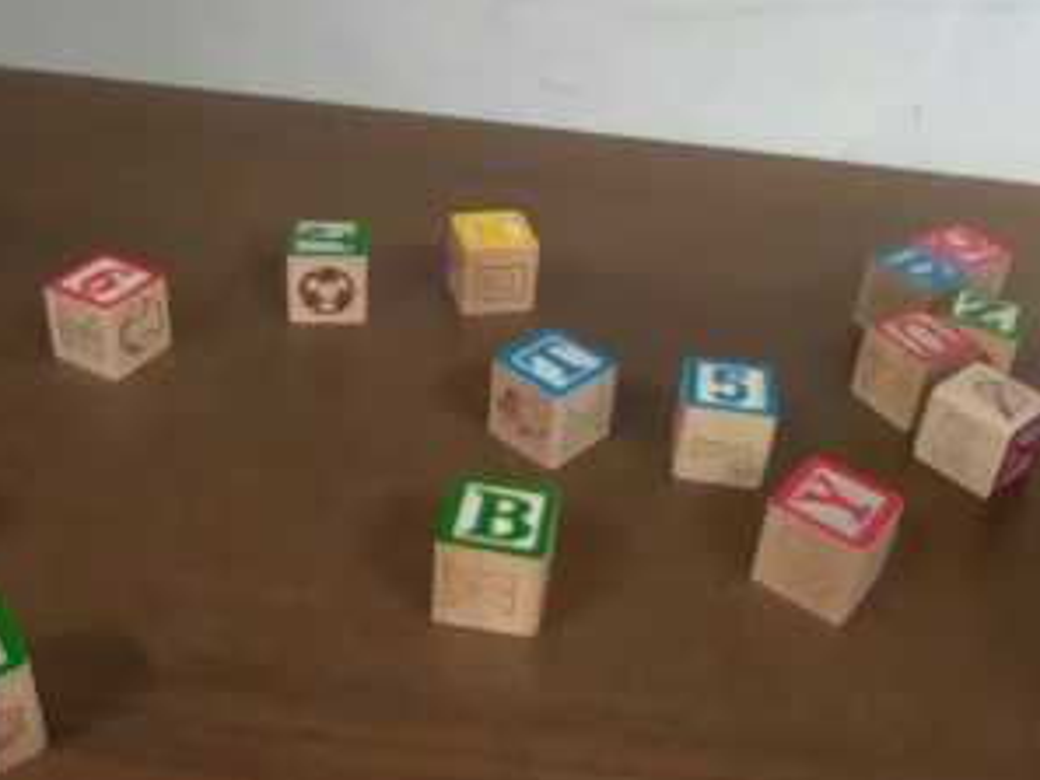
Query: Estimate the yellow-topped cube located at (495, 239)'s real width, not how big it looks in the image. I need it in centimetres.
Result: 3.5 centimetres
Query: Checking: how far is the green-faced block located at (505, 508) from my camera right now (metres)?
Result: 0.318 metres
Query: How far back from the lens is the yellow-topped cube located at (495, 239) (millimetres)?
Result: 451 millimetres
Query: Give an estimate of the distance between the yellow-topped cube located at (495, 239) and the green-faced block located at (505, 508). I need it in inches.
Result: 6.1 inches
